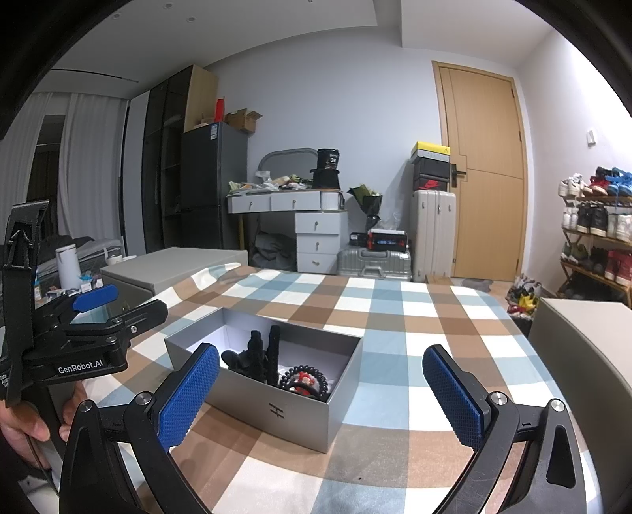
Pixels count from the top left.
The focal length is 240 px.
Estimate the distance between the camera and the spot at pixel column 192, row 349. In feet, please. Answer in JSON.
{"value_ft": 0.8}
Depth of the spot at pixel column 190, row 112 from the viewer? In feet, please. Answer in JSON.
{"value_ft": 5.9}
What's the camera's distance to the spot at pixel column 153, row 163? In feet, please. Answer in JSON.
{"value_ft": 6.7}
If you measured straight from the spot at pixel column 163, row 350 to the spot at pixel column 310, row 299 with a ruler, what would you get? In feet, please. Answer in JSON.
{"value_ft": 1.0}
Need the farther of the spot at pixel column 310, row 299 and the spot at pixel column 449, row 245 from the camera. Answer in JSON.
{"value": "spot at pixel column 449, row 245"}
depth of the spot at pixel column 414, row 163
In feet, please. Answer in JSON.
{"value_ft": 5.7}
